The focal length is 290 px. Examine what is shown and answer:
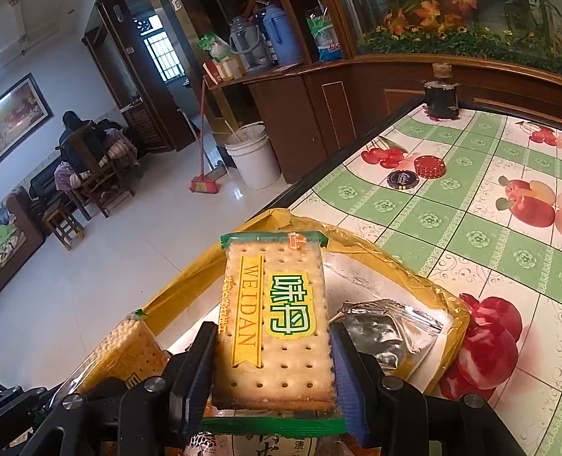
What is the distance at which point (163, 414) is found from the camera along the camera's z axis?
61 millimetres

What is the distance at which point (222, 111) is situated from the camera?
1.987m

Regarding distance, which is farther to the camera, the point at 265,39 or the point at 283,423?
the point at 265,39

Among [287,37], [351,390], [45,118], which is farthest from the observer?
[45,118]

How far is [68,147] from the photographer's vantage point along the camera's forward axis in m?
2.266

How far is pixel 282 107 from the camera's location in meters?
1.448

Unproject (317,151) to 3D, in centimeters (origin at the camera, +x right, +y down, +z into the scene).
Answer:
(19.4, -41.5, 150.7)

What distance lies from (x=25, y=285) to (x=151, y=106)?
2.752 metres

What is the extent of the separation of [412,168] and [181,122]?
3.694m

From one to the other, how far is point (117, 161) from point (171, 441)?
131.84 inches

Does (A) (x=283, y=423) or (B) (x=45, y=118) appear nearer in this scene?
(A) (x=283, y=423)

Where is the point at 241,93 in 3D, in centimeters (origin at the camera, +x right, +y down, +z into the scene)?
(-27.1, -96.0, 187.1)

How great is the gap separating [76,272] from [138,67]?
251.3 centimetres

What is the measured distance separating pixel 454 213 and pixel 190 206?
2102mm

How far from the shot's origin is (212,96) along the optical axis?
1951 millimetres

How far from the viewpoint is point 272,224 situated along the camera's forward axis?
0.250 m

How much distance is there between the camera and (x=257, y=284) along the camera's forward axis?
123 mm

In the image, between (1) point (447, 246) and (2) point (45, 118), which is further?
(2) point (45, 118)

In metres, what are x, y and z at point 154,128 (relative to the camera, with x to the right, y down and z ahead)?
(-1.700, -1.396, 3.497)

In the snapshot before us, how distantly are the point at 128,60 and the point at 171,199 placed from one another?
6.799ft

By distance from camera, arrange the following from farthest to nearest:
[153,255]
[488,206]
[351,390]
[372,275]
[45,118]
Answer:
[45,118], [153,255], [488,206], [372,275], [351,390]

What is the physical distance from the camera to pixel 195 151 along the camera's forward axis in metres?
3.171

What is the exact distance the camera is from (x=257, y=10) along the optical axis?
1.384m
